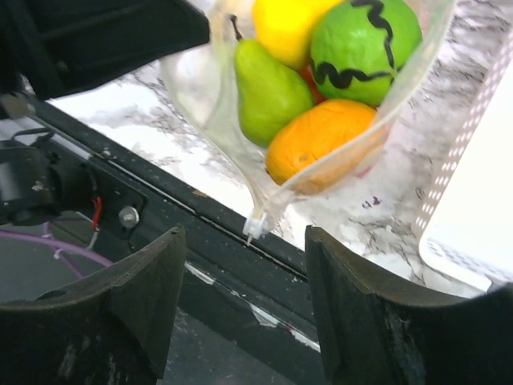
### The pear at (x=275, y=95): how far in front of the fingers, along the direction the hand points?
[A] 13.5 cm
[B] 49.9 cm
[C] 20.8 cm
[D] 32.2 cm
A

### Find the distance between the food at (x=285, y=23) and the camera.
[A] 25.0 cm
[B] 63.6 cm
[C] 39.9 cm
A

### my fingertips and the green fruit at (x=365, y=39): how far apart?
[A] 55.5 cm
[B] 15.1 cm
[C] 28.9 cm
B

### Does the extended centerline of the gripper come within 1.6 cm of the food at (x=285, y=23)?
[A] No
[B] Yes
A

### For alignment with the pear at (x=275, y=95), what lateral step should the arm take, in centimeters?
Right: 1.9 cm

